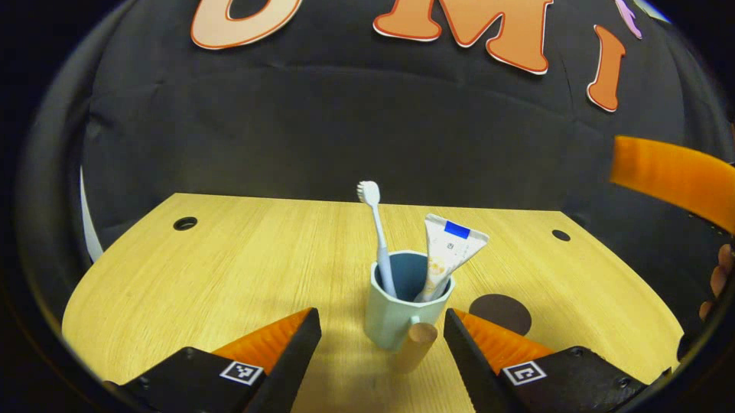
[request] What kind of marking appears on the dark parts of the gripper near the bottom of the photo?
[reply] Each dark part bears a square black-and-white marker resembling a printed code.
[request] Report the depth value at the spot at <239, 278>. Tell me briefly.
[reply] Depth: 0.348 metres.
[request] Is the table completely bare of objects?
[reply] No, a cup holding items is standing on the table.
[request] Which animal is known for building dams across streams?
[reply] The beaver
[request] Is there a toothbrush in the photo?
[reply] Yes, a toothbrush is visible in the photo.
